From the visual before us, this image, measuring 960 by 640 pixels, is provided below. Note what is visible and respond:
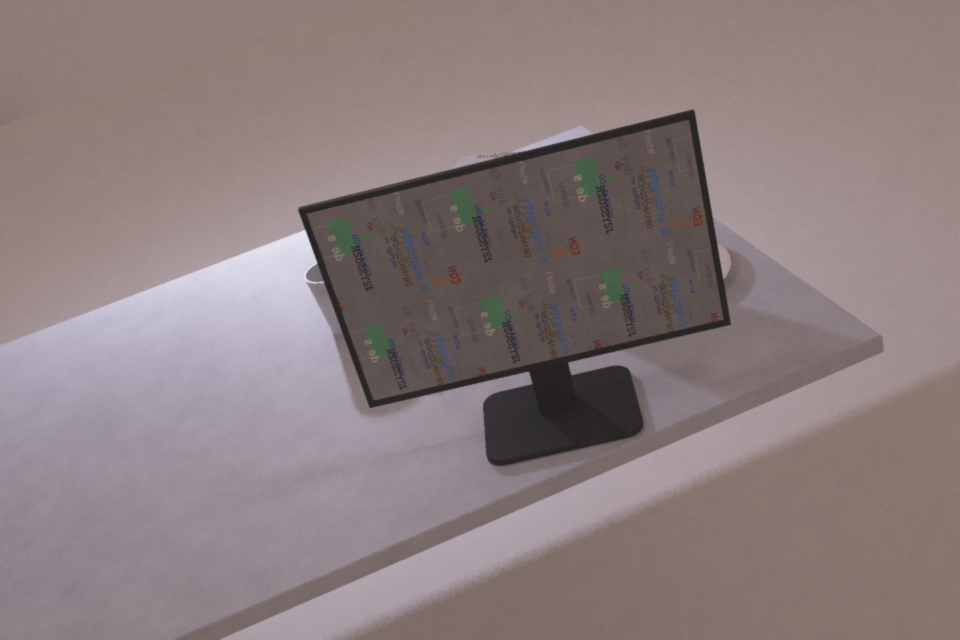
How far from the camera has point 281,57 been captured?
585.6 cm

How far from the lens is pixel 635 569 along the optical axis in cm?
232.3

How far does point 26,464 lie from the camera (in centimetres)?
197.7

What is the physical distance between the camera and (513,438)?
1690mm

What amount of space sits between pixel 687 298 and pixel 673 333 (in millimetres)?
56

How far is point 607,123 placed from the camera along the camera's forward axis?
4.187 metres

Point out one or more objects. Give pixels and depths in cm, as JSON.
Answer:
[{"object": "monitor", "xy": [528, 279], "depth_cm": 160.5}]

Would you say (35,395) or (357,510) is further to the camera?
(35,395)

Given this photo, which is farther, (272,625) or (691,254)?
(272,625)

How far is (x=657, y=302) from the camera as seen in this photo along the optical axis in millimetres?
1630

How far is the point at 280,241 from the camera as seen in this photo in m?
2.477

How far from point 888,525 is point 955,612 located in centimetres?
24.0

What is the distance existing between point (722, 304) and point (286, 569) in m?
0.675

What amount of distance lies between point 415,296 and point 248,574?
42.6 cm

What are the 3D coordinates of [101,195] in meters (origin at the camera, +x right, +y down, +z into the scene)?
(-1.503, -0.494, 4.836)

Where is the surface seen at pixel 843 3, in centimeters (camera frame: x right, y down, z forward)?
(137.3, -119.6, 460.1)

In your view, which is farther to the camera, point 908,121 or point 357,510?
point 908,121

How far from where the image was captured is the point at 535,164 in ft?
4.997
